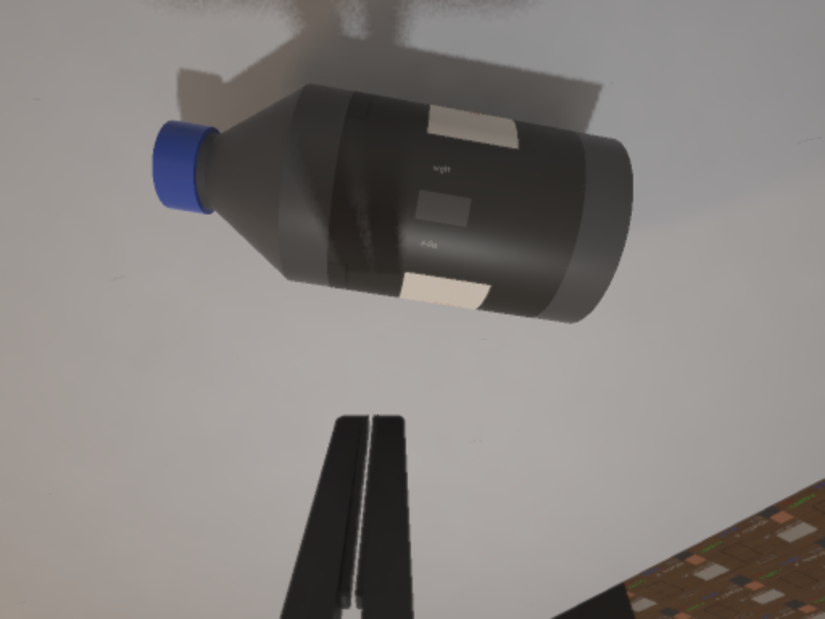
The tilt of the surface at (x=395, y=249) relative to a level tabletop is 1 deg.
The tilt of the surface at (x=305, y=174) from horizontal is 28 deg.
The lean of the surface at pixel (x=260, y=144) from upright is 35 deg.
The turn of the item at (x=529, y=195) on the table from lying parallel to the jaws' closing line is 10 deg.
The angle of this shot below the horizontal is 55 deg.
